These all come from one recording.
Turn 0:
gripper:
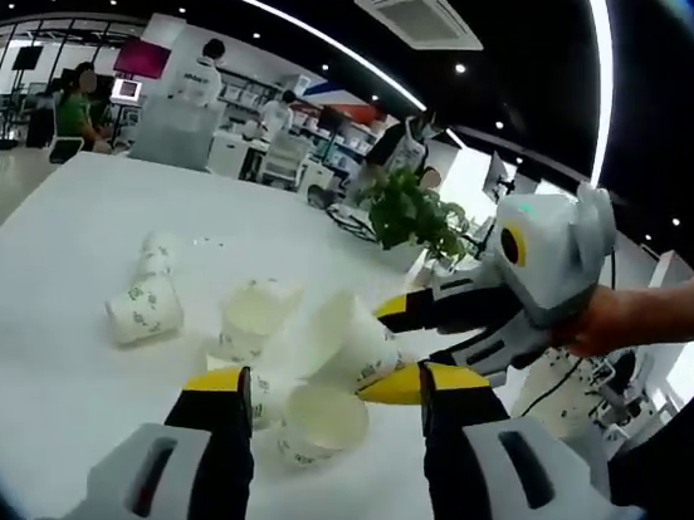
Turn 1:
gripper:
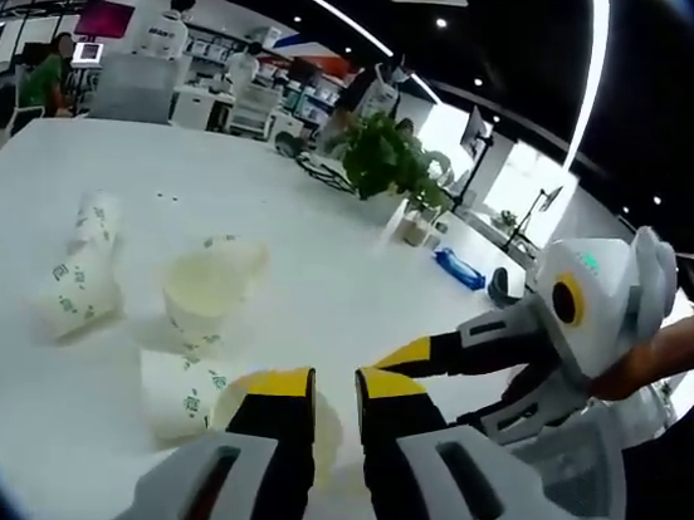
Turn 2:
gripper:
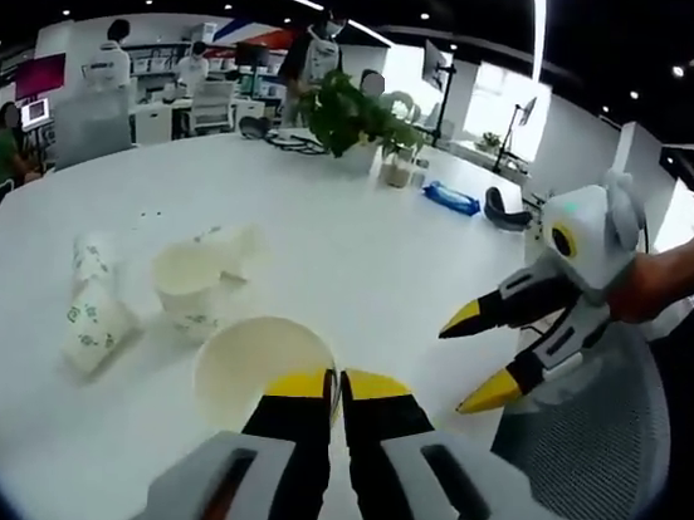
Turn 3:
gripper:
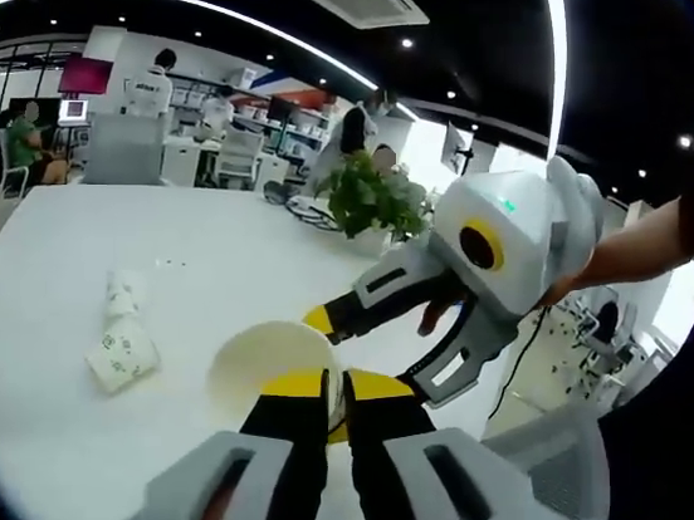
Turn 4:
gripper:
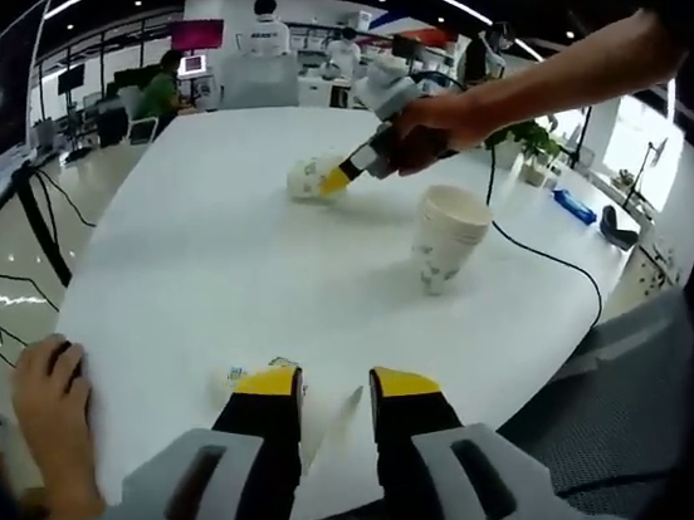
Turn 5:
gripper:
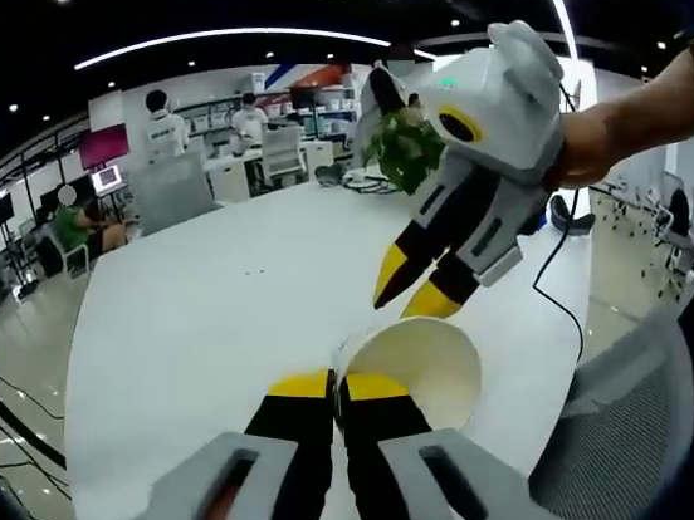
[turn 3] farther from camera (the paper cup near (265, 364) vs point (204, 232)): point (204, 232)
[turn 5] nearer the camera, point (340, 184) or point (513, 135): point (513, 135)
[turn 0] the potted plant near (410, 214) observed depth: 77.8 centimetres
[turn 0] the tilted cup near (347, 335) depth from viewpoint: 16.9 centimetres
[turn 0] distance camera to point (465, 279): 21.3 centimetres
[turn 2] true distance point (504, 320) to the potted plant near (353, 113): 62.4 centimetres
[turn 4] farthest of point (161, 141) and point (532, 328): point (161, 141)
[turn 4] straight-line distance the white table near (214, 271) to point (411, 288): 22.8 centimetres
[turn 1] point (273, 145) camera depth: 111.2 centimetres
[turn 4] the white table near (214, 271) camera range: 27.7 centimetres
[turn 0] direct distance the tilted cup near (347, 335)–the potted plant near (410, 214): 66.5 centimetres
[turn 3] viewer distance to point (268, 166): 294.7 centimetres
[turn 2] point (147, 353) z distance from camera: 20.6 centimetres
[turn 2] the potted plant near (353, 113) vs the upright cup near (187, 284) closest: the upright cup
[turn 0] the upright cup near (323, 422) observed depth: 18.5 centimetres
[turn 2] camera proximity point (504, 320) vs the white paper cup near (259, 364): the white paper cup near (259, 364)
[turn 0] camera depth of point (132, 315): 21.0 centimetres
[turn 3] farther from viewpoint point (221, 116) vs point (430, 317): point (221, 116)
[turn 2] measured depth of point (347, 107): 63.2 centimetres
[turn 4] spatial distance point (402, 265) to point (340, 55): 372.8 centimetres
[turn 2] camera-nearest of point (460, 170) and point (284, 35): point (460, 170)
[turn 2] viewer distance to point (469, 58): 359.9 centimetres
